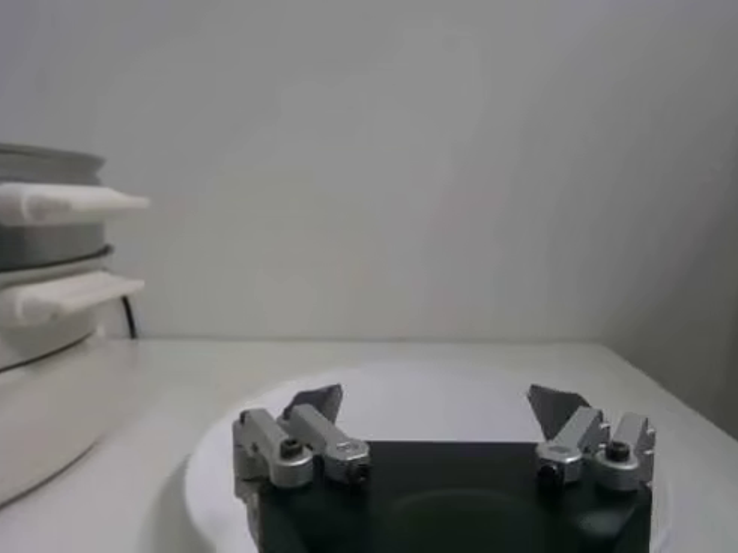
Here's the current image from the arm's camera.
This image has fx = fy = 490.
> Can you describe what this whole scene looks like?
A black and metal gripper reaches in from the bottom of the view over a round white object on a pale surface. Plain whitish walls rise behind it. On the left is part of a rounded white and grey object with two pale protruding tabs.
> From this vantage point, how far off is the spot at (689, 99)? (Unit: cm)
58.1 cm.
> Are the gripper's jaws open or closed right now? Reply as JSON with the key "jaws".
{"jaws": "open"}
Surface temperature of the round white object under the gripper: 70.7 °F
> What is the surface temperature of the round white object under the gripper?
The surface temperature of the round white object is 70.7 °F.
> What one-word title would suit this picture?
Gripper
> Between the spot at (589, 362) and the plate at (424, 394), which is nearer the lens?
The plate at (424, 394).
